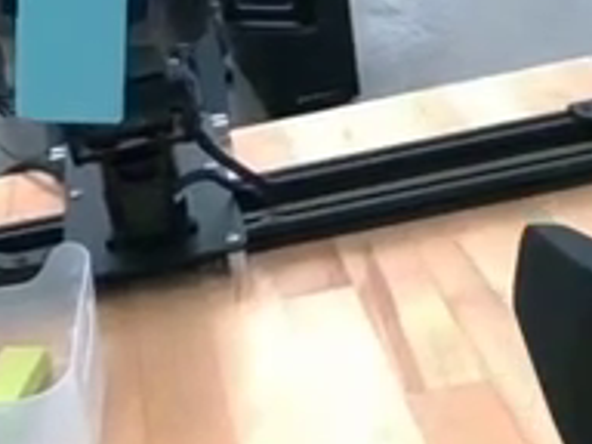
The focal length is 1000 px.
| the surface at (149, 103) z-depth | 25.1 in |
| camera-to-surface at (41, 235) distance | 28.3 in |
| range the surface at (41, 235) to the surface at (183, 365) | 7.1 in |
| the surface at (183, 365) depth | 23.8 in |
| the surface at (528, 127) depth estimate | 30.2 in |
| camera-nearest of the surface at (50, 442) and the surface at (29, 319) | The surface at (50, 442) |
